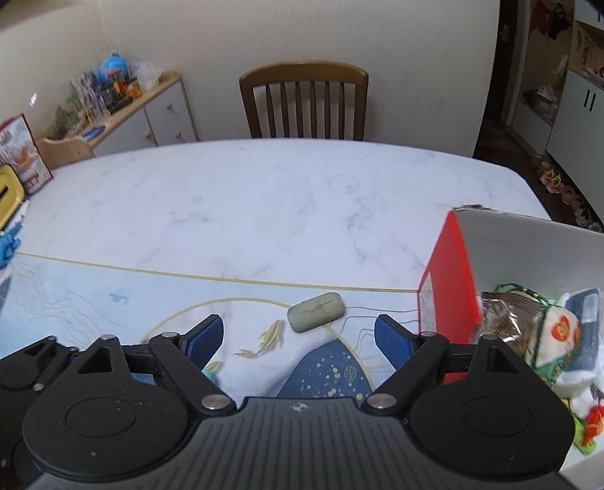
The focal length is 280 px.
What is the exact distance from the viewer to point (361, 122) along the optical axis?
3.020ft

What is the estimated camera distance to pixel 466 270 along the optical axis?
0.149m

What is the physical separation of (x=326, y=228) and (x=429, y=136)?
1.014 m

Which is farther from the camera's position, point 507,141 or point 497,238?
point 507,141

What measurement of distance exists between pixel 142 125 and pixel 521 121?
2.965m

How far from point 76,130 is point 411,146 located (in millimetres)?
1313

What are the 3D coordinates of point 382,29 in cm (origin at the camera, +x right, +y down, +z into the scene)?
(29.6, -79.6, 74.7)

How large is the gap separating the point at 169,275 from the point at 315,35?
3.200 ft

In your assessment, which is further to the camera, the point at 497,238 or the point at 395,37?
the point at 395,37

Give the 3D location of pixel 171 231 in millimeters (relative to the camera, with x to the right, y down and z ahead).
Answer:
(-168, -26, 345)

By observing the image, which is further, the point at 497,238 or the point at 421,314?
the point at 421,314

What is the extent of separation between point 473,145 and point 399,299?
116.4cm

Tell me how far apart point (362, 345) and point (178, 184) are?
0.362 m

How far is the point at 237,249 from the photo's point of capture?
1.039 feet

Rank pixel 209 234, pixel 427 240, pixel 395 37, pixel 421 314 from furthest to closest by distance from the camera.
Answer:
1. pixel 395 37
2. pixel 209 234
3. pixel 427 240
4. pixel 421 314

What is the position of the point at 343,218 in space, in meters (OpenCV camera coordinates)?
(0.053, -0.039, 0.337)

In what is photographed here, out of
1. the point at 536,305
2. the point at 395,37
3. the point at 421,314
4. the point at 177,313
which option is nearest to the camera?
the point at 536,305

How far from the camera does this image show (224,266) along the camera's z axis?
0.302 meters

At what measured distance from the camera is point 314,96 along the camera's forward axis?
915mm

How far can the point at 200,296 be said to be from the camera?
278 millimetres

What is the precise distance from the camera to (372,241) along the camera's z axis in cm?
31.0

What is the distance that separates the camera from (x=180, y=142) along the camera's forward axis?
1.031 m

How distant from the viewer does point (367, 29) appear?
0.757 m
